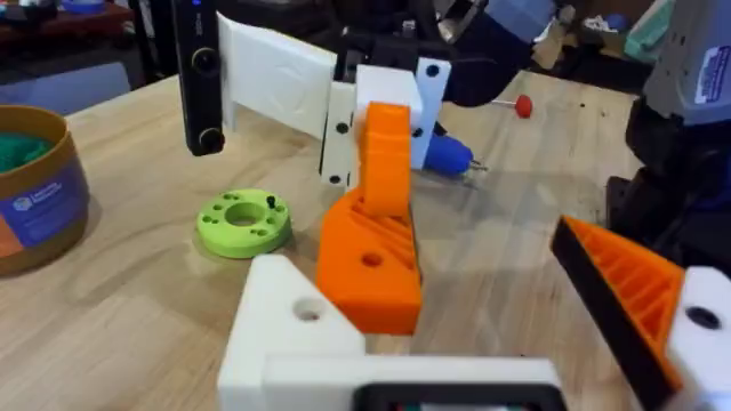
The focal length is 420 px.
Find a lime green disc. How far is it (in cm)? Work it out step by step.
Pixel: (244, 224)
Edges: (197, 223), (290, 223)
Size in pixels = 290 - 197 = 93 px
Real size ≈ 8.7 cm
Distance = focal length * real size / size in pixels = 420 * 8.7 / 93 = 39.3 cm
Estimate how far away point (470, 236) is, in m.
0.443
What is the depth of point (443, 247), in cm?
42.7
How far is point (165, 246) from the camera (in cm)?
39.4
